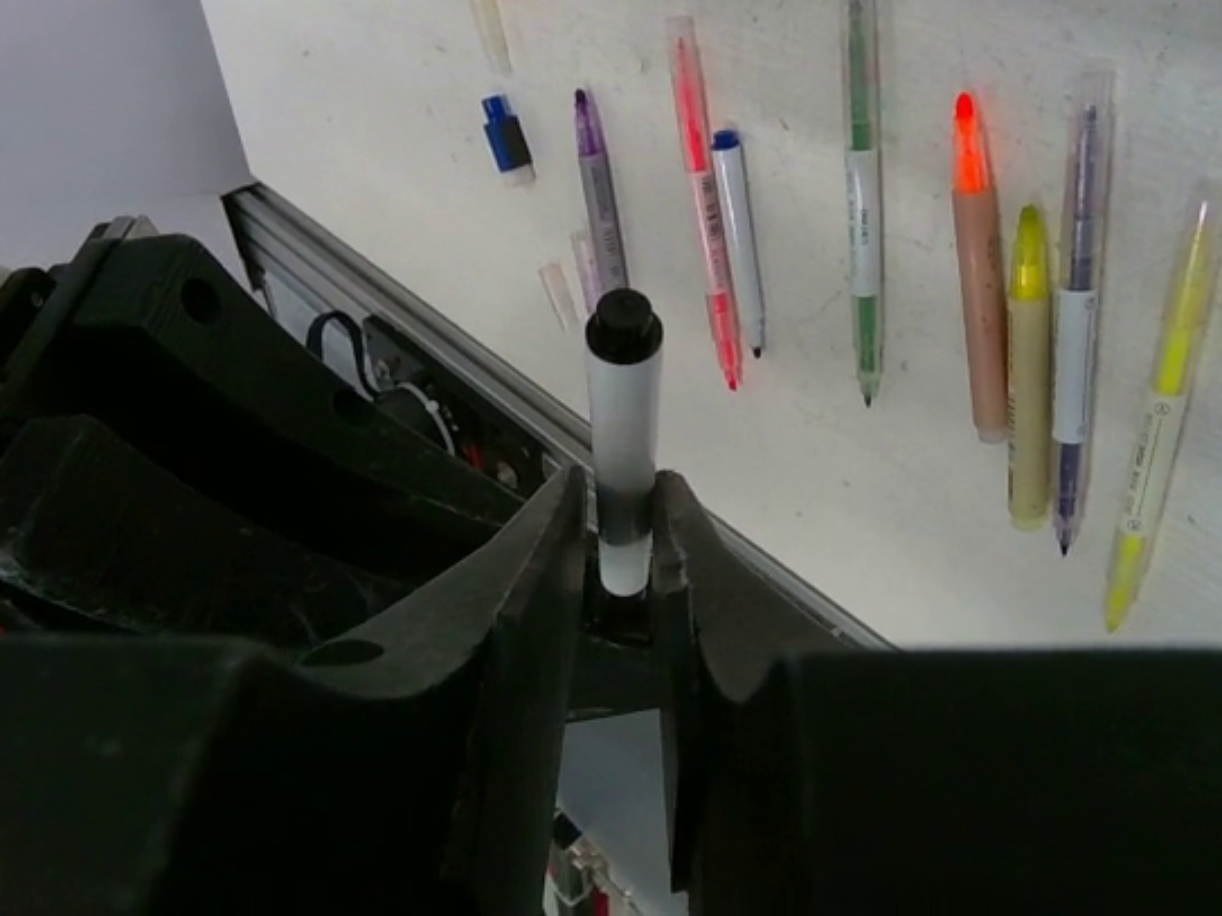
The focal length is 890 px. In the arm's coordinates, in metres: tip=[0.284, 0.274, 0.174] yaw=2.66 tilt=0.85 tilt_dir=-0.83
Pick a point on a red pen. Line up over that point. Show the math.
Red pen: at (687, 77)
Spot straight below the gripper: (1054, 224)
Gap right in the image ≈ -0.135 m
Gap up in the image ≈ 0.010 m
Image right, in the arm's axes = (cos(yaw), sin(yaw)) = (cos(2.66), sin(2.66)) = (-0.886, 0.463)
Image up, in the arm's axes = (-sin(yaw), cos(yaw)) = (-0.463, -0.886)
Move = gap right × image right + gap up × image up = -0.135 × (-0.886, 0.463) + 0.010 × (-0.463, -0.886) = (0.115, -0.071) m
Goal = tip + move = (0.284, 0.274) + (0.115, -0.071) = (0.399, 0.203) m
Length of the move = √(0.115² + (-0.071)²) = 0.135 m
Lined up to begin with (within 0.02 m)? 0.135 ≥ 0.02, so no
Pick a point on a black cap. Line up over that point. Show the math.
Black cap: at (622, 331)
Spot straight below the gripper: (1054, 224)
Gap right in the image ≈ 0.014 m (as if seen from straight overhead; perspective puts the point's pixel left of the landing spot)
Gap up in the image ≈ 0.042 m (as if seen from straight overhead; perspective puts the point's pixel below the landing spot)
Image right, in the arm's axes = (cos(yaw), sin(yaw)) = (cos(2.66), sin(2.66)) = (-0.886, 0.463)
Image up, in the arm's axes = (-sin(yaw), cos(yaw)) = (-0.463, -0.886)
Move = gap right × image right + gap up × image up = 0.014 × (-0.886, 0.463) + 0.042 × (-0.463, -0.886) = (-0.032, -0.031) m
Goal = tip + move = (0.284, 0.274) + (-0.032, -0.031) = (0.252, 0.243) m
Length of the move = √((-0.032)² + (-0.031)²) = 0.045 m
Lined up to begin with (within 0.02 m)? 0.045 ≥ 0.02, so no
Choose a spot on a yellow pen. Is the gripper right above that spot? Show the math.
Yellow pen: at (1198, 264)
Spot straight below the gripper: (1054, 224)
Gap right in the image ≈ 0.036 m
Gap up in the image ≈ 0.003 m
Image right, in the arm's axes = (cos(yaw), sin(yaw)) = (cos(2.66), sin(2.66)) = (-0.886, 0.463)
Image up, in the arm's axes = (-sin(yaw), cos(yaw)) = (-0.463, -0.886)
Move = gap right × image right + gap up × image up = 0.036 × (-0.886, 0.463) + 0.003 × (-0.463, -0.886) = (-0.033, 0.014) m
Goal = tip + move = (0.284, 0.274) + (-0.033, 0.014) = (0.251, 0.288) m
Length of the move = √((-0.033)² + 0.014²) = 0.036 m
Lined up (within 0.02 m)? 0.036 ≥ 0.02, so no
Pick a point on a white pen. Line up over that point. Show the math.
White pen: at (728, 151)
Spot straight below the gripper: (1054, 224)
Gap right in the image ≈ -0.115 m
Gap up in the image ≈ -0.011 m (as if seen from straight overhead; perspective puts the point's pixel above the landing spot)
Image right, in the arm's axes = (cos(yaw), sin(yaw)) = (cos(2.66), sin(2.66)) = (-0.886, 0.463)
Image up, in the arm's axes = (-sin(yaw), cos(yaw)) = (-0.463, -0.886)
Move = gap right × image right + gap up × image up = -0.115 × (-0.886, 0.463) + (-0.011) × (-0.463, -0.886) = (0.107, -0.043) m
Goal = tip + move = (0.284, 0.274) + (0.107, -0.043) = (0.391, 0.231) m
Length of the move = √(0.107² + (-0.043)²) = 0.115 m
Lined up to begin with (within 0.02 m)? 0.115 ≥ 0.02, so no
